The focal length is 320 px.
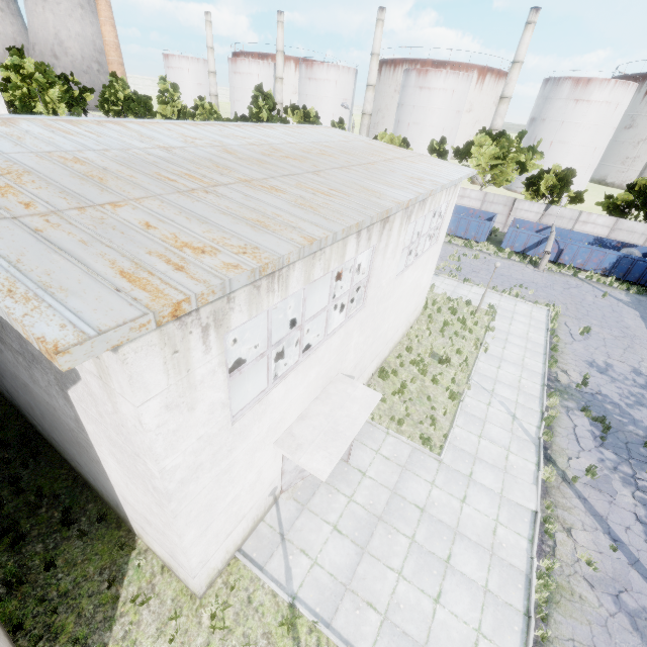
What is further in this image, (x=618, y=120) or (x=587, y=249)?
(x=618, y=120)

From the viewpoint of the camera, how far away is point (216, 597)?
7.47 m

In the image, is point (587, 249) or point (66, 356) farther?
point (587, 249)

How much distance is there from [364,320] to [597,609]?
9577 mm

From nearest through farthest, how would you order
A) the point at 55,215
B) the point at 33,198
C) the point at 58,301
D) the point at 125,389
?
the point at 58,301 < the point at 125,389 < the point at 55,215 < the point at 33,198

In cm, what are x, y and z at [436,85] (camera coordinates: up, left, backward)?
(4321, -2046, -5872)

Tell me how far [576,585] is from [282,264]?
37.7 ft

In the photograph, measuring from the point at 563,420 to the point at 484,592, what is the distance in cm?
848

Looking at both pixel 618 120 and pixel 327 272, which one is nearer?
pixel 327 272

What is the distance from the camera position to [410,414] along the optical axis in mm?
13031

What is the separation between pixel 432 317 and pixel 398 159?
930 centimetres

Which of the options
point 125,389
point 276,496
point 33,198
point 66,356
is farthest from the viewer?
point 276,496

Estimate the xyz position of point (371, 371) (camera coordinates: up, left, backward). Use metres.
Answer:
(-2.09, -2.09, -14.05)

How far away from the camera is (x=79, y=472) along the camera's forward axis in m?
9.40

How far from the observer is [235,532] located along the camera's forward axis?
7.90 metres

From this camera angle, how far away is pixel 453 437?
1232 centimetres

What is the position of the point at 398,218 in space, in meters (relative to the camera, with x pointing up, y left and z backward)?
(3.10, -2.23, -9.58)

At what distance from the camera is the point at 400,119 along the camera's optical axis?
212 ft

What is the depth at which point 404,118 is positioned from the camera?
209 ft

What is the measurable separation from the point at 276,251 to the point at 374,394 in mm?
6188

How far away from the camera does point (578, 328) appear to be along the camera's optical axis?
20172mm

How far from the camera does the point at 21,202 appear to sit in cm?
441

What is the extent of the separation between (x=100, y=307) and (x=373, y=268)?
733 cm
